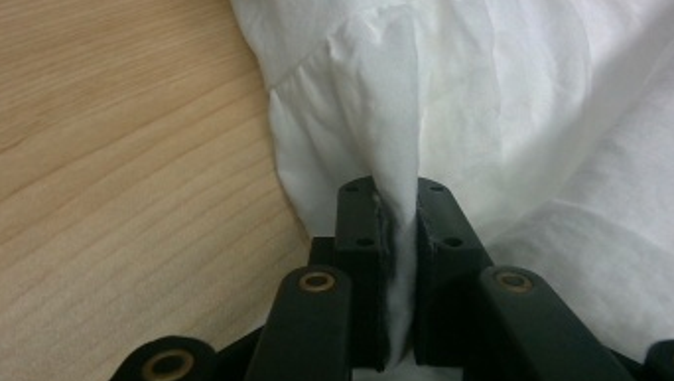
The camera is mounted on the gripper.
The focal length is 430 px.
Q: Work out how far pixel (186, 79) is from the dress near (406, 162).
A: Somewhere around 8.2 centimetres.
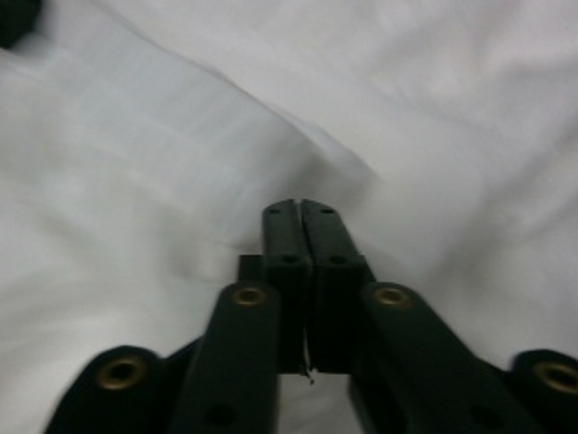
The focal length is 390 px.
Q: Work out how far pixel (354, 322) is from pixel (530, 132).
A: Somewhere around 15.6 centimetres.
